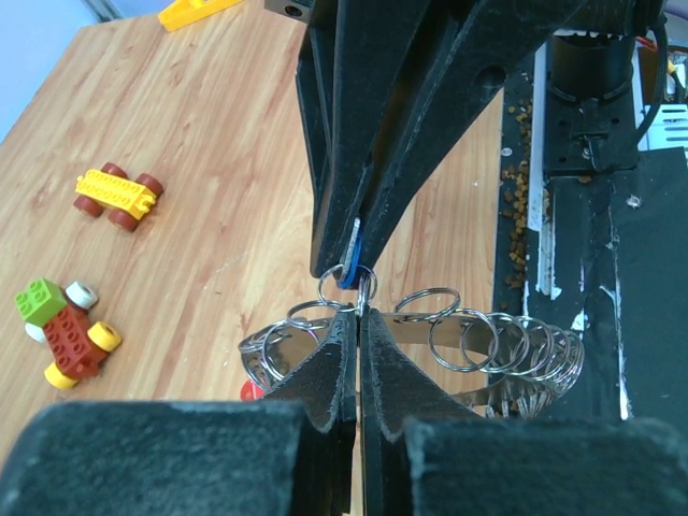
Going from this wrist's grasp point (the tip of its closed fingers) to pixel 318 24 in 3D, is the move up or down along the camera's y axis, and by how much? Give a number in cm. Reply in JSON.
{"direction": "up", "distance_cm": 9.0}

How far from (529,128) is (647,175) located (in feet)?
0.357

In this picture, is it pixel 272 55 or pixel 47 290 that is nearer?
pixel 47 290

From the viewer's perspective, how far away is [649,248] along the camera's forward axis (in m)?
0.319

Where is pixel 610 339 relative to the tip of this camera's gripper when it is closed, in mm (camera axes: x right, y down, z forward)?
(172, 35, 151)

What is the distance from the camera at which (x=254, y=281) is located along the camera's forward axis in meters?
0.420

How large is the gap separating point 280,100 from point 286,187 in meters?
0.133

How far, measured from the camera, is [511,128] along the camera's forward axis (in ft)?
1.376

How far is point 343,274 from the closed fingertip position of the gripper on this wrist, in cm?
1.4

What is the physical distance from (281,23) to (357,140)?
572mm

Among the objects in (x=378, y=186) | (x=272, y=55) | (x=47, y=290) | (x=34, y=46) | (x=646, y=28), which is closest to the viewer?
(x=378, y=186)

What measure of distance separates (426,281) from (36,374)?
378 millimetres

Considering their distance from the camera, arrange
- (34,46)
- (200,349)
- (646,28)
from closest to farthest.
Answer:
(646,28) < (200,349) < (34,46)

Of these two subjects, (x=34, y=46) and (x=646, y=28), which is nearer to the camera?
(x=646, y=28)

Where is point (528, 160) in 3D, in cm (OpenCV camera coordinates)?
(16.1, -8.5, 39.7)

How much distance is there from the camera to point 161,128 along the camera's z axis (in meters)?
0.584

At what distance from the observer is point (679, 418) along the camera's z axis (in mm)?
264

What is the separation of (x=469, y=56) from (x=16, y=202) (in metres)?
0.663

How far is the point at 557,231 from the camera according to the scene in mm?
352

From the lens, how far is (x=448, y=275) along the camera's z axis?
1.187 feet

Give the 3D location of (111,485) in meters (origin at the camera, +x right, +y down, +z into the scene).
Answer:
(-0.015, 0.015, 0.031)

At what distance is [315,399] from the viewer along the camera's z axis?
0.078 meters

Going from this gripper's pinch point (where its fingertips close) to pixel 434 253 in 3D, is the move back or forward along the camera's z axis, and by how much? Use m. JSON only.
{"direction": "forward", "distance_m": 0.227}

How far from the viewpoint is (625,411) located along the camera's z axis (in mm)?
275

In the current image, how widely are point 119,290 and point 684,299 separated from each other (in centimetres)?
47.8

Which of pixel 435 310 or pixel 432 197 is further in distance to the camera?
pixel 432 197

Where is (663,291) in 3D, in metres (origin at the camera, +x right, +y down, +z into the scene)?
(0.216, 0.023, 0.302)
